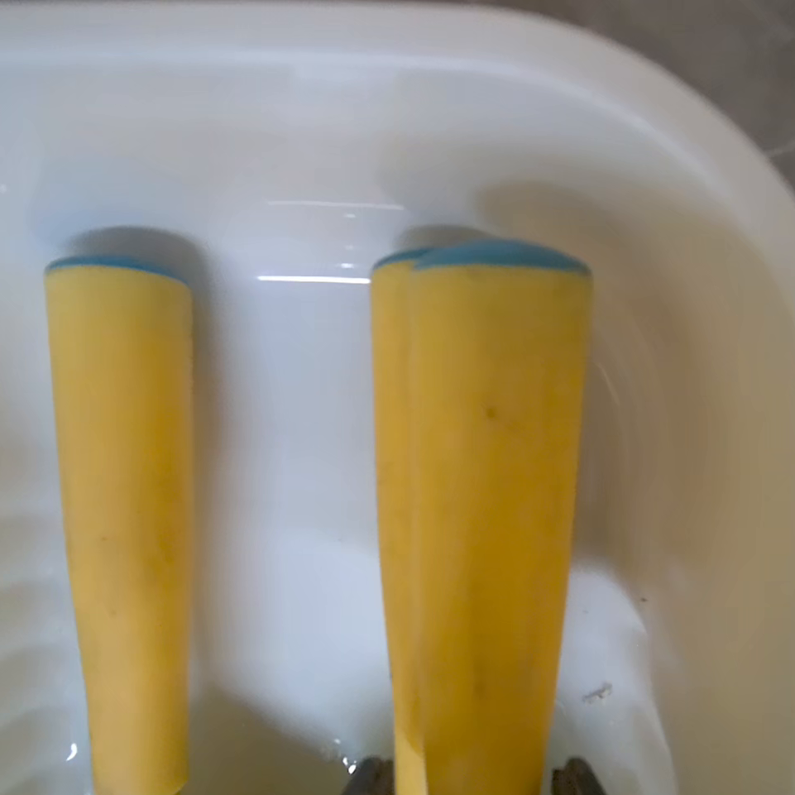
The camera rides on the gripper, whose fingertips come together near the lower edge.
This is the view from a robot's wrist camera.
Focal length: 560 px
To line up with the yellow handle at x=118, y=308, the gripper must shift left.
